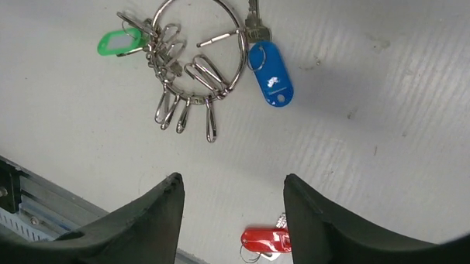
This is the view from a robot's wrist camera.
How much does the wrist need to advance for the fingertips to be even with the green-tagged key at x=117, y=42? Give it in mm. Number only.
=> 147
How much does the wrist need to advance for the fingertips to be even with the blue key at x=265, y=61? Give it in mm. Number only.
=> 97
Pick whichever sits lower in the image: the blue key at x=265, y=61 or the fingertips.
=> the fingertips
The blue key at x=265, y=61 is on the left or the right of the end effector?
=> right
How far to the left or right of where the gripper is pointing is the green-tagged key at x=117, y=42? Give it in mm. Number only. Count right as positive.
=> -100
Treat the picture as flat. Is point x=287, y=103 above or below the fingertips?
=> above
